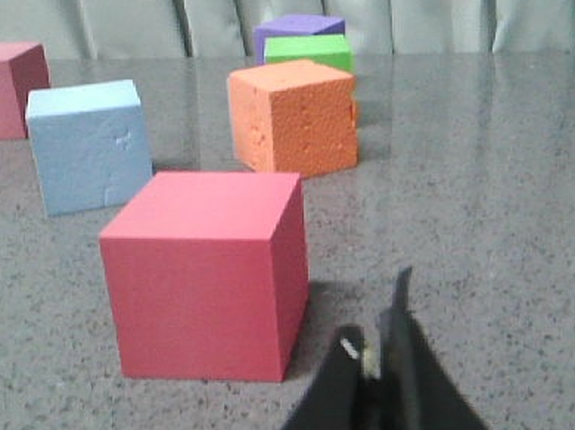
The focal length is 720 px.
1. left or right to line up w/ the large red cube at <202, 252>?
Left.
2. how far till the fingertips are even with the smoother block at <291, 108>
32.3 cm.
3. How deep is the large red cube at <202, 252> relative to the fingertips, in the gripper's pointing direction?
13.0 cm.
